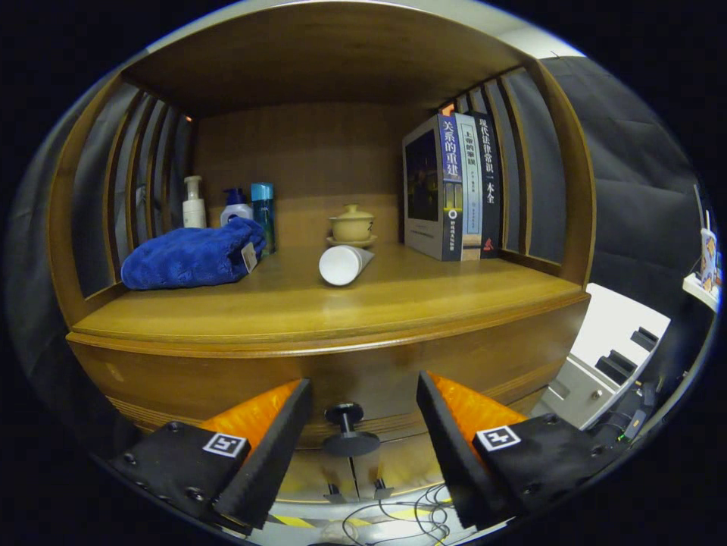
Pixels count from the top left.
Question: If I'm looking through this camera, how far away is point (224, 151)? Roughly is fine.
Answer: 39 cm

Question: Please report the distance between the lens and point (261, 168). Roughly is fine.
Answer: 42 cm

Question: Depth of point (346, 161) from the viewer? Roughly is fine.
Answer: 44 cm

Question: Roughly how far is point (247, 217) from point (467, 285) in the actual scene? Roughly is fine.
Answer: 38 cm

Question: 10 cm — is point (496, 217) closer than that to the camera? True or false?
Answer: false

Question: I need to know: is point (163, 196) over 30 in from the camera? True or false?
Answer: false

